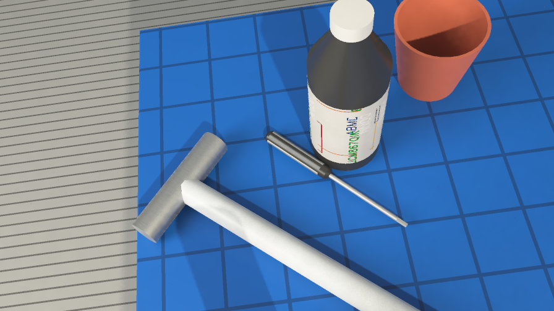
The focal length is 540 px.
What's the distance between the hammer at (255, 230) and the bottle at (348, 87)? Report lengths in centimetres. Reply in plain English.
About 14.9 centimetres, straight-line.
What is the distance between the cup at (437, 39) and the screwdriver at (320, 168), measured point to point? Report lengths in centimetres. Reply in plain English.
18.2 centimetres
Pixel (140, 162) is how far from pixel (391, 107)? Report lengths in centimetres. Reply in plain English.
25.4 centimetres
Not the pixel distance, the real one: how far is pixel (483, 42) from pixel (404, 63)? Report lengths in centimetres. Reply in plain English.
Around 6.9 centimetres, point to point.
Checking: how far is the hammer at (255, 230) from my camera right now? Report lengths in centimetres. Reply in plain English.
I'd say 45.8 centimetres.
Depth of the cup at (437, 39) from the viewer? Report lengths in centimetres. Reply in plain English.
Maybe 53.8 centimetres.
How far does pixel (259, 221) lie from the point of view of this shot? Report lengths in centimetres. Reply in plain English.
Roughly 46.3 centimetres from the viewpoint.
